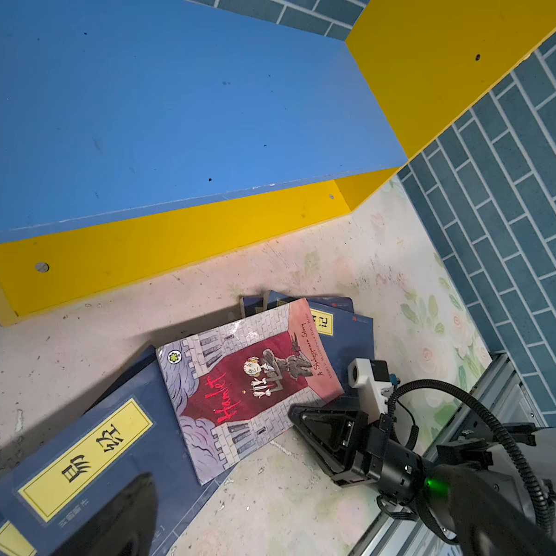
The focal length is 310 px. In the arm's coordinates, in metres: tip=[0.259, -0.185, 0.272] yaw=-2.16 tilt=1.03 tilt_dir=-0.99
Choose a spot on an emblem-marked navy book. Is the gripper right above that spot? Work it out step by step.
Emblem-marked navy book: pixel (124, 441)
Where the gripper would land: (188, 476)
Offset right in the picture ≈ -0.025 m
Offset up in the picture ≈ 0.023 m
Picture right, in the arm's axes = (cos(yaw), sin(yaw)) = (cos(-2.16), sin(-2.16)) = (-0.556, -0.831)
Picture up, in the arm's axes = (-sin(yaw), cos(yaw)) = (0.831, -0.556)
Move = offset right * picture right + offset up * picture up = -0.025 * (-0.556, -0.831) + 0.023 * (0.831, -0.556) = (0.033, 0.008) m
Goal = tip + move = (0.259, -0.185) + (0.033, 0.008) = (0.292, -0.177) m
Distance to move = sqrt(0.033^2 + 0.008^2) = 0.034 m
Lined up (within 0.02 m)? 0.034 >= 0.02, so no
